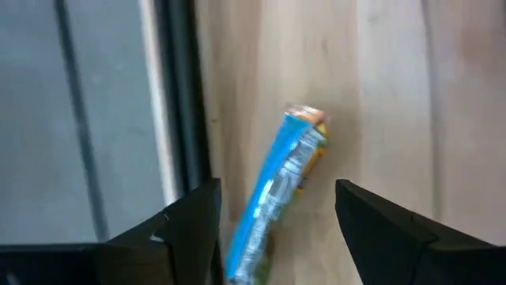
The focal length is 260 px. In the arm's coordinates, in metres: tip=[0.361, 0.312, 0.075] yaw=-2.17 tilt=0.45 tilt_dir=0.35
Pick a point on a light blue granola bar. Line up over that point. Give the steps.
Light blue granola bar: at (281, 178)
Where the gripper would land: (294, 175)
Gap right in the picture ≈ -0.007 m
Gap up in the picture ≈ -0.001 m
Picture right, in the arm's axes = (cos(yaw), sin(yaw)) = (cos(-2.17), sin(-2.17)) = (-0.564, -0.826)
Picture up, in the arm's axes = (-sin(yaw), cos(yaw)) = (0.826, -0.564)
Move = gap right · picture right + gap up · picture up = -0.007 · (-0.564, -0.826) + (-0.001) · (0.826, -0.564) = (0.003, 0.006) m
Goal = tip + move = (0.361, 0.312) + (0.003, 0.006) = (0.364, 0.318) m
Length of the move = √(0.003² + 0.006²) = 0.007 m
Lined up to begin with (within 0.02 m)? 0.007 < 0.02, so yes
